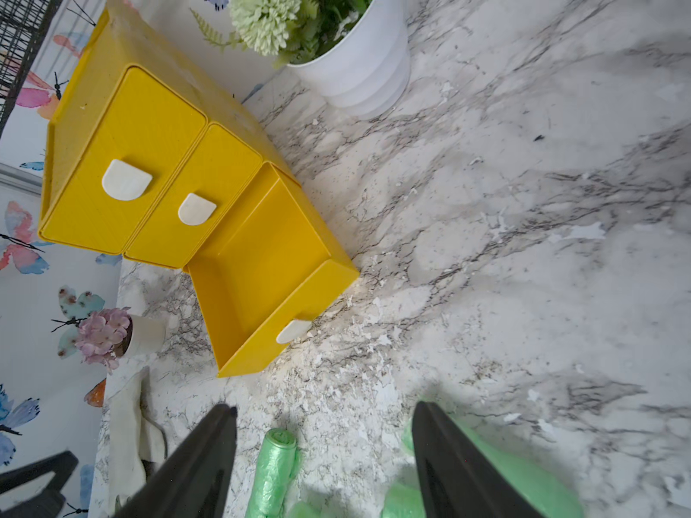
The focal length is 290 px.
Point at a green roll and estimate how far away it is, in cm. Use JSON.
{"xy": [278, 450], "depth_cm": 29.9}
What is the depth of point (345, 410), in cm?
29.8
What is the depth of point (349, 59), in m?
0.269
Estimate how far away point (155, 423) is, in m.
0.479
